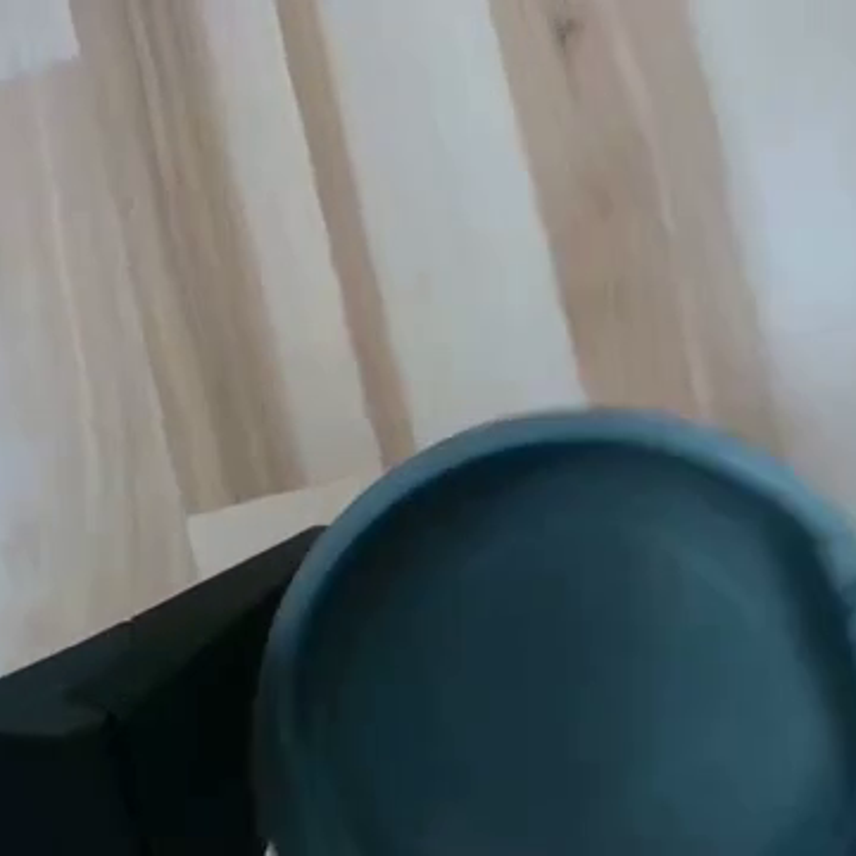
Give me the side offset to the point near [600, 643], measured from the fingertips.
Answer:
4 mm to the left
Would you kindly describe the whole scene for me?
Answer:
The camera looks down at a surface with light and brown wood-grain strips. A round, dark teal container with a raised rim fills the lower right, and a black gripper part is beside it at the lower left. The picture is somewhat blurry.
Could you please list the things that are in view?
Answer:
A round teal container, a black gripper part and a wood-grain surface are in view.
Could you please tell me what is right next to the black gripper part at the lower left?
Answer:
A round, blue-green container
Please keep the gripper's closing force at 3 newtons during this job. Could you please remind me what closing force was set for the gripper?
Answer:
The closing force was set at 3 newtons.
